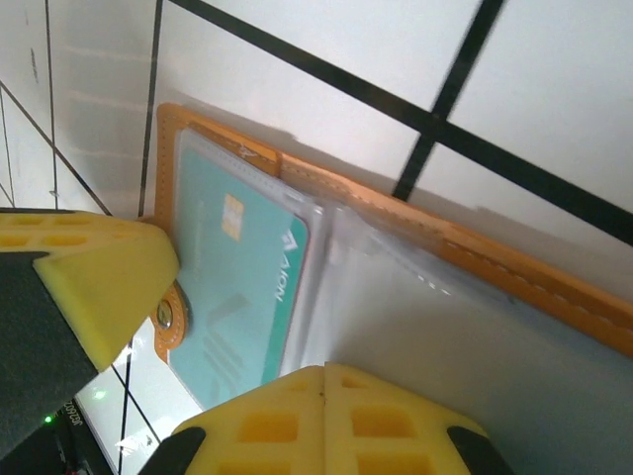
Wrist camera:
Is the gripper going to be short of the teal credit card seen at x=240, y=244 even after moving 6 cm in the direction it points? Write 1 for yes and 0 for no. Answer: 0
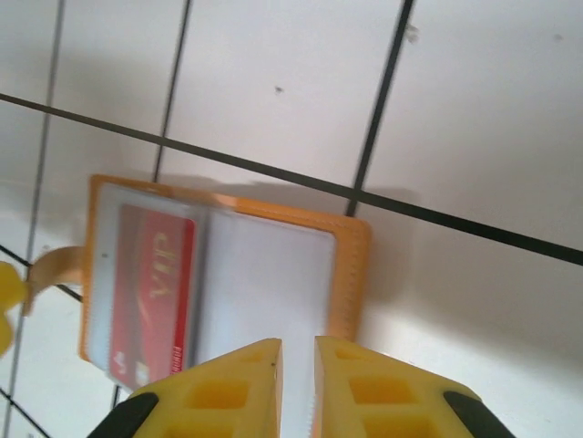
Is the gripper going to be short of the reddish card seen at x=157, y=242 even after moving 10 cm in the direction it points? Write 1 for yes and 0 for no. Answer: 0
